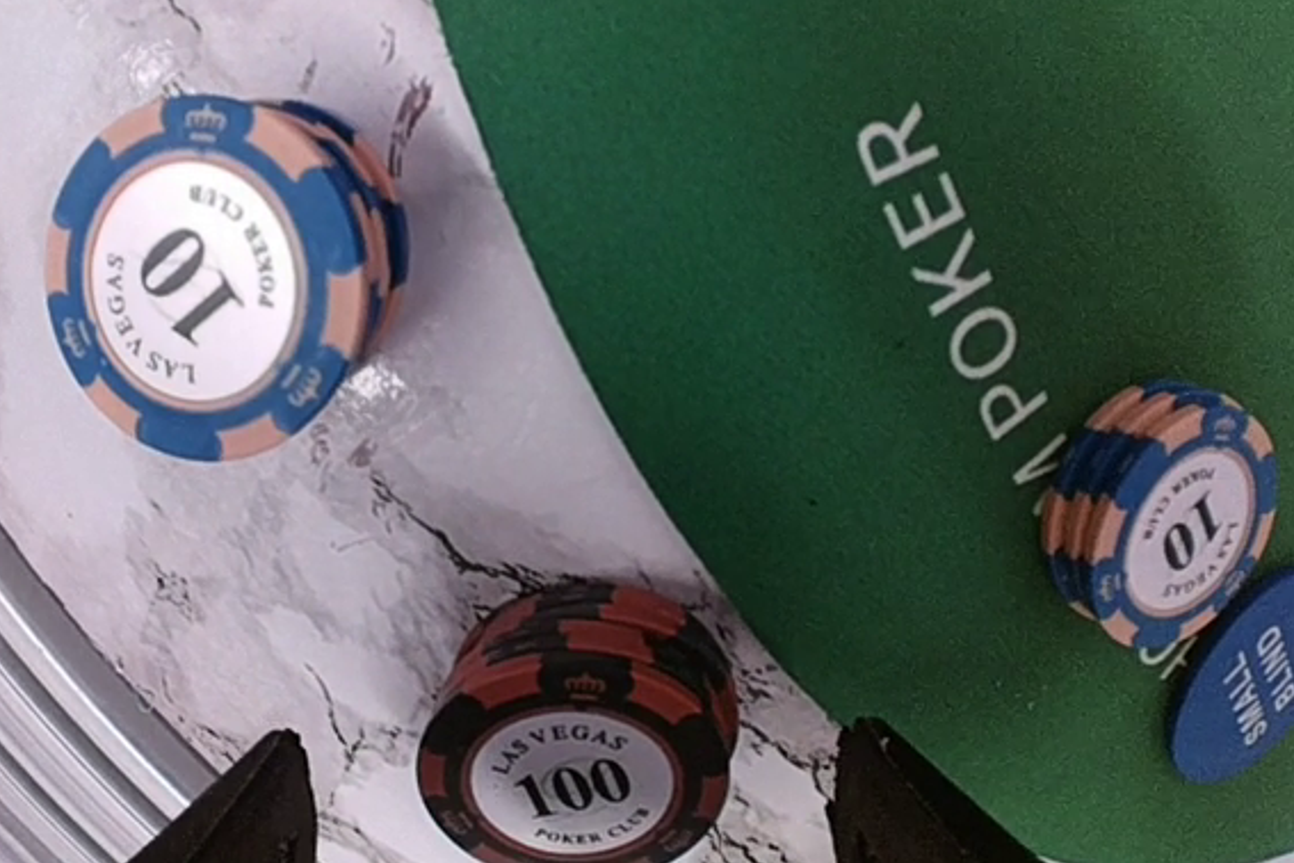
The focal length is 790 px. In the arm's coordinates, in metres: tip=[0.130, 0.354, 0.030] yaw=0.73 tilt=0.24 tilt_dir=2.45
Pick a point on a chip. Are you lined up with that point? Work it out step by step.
Chip: pixel (204, 275)
Spot straight below the gripper: (577, 776)
Offset right in the image ≈ -0.038 m
Offset up in the image ≈ 0.065 m
Image right, in the arm's axes = (cos(yaw), sin(yaw)) = (cos(0.73), sin(0.73)) = (0.745, 0.667)
Image up, in the arm's axes = (-sin(yaw), cos(yaw)) = (-0.667, 0.745)
Move = offset right · image right + offset up · image up = -0.038 · (0.745, 0.667) + 0.065 · (-0.667, 0.745) = (-0.072, 0.023) m
Goal = tip + move = (0.130, 0.354) + (-0.072, 0.023) = (0.058, 0.377) m
Length of the move = √((-0.072)² + 0.023²) = 0.076 m
Lined up (within 0.02 m)? 0.076 ≥ 0.02, so no
